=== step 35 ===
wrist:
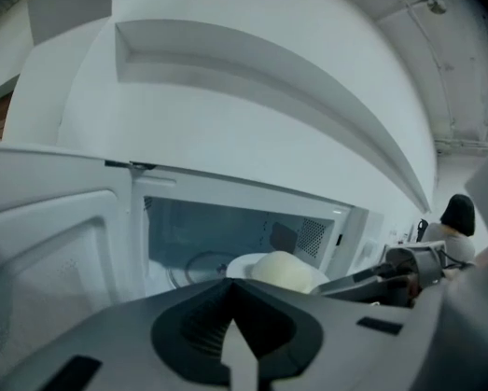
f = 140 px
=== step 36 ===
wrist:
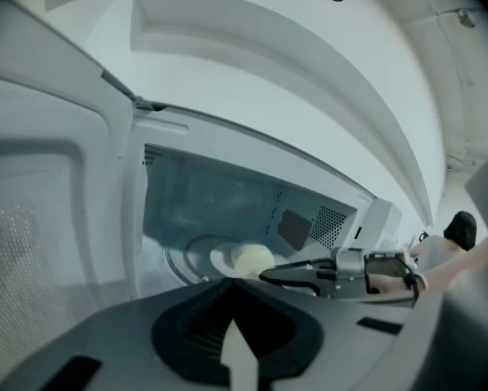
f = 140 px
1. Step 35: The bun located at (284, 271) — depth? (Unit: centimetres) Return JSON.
{"result_cm": 15.4}
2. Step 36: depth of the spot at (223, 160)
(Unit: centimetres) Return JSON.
{"result_cm": 11.3}
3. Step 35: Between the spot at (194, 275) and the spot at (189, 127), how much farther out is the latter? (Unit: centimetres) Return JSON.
{"result_cm": 17.6}
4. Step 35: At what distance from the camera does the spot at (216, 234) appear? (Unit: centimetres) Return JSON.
{"result_cm": 40.2}
